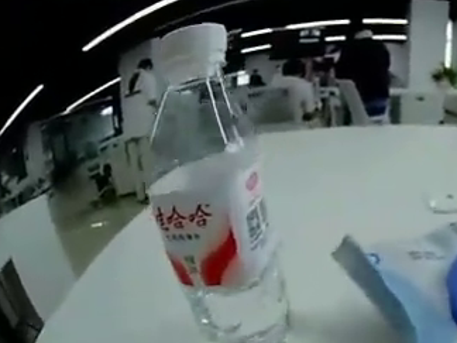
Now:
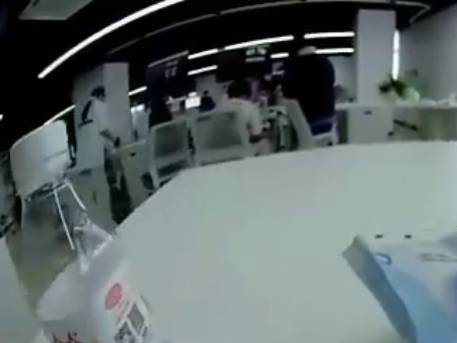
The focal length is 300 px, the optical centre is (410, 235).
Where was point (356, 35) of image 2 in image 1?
[409, 23]
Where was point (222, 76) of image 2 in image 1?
[275, 55]
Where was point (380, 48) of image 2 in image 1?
[433, 37]
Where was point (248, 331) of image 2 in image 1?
[333, 259]
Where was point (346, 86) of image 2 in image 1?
[398, 73]
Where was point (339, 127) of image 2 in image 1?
[392, 111]
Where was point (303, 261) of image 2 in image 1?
[381, 210]
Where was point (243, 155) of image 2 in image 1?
[295, 132]
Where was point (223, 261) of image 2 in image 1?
[301, 207]
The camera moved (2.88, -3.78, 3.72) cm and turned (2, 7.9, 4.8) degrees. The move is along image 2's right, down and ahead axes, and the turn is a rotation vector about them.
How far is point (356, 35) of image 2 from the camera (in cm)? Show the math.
Same point in image 1: (409, 23)
Lens distortion: too large to triangulate
Depth ≈ 458.0 cm
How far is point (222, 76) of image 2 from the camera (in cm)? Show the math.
Same point in image 1: (275, 55)
Lens distortion: too large to triangulate
Depth ≈ 220.4 cm
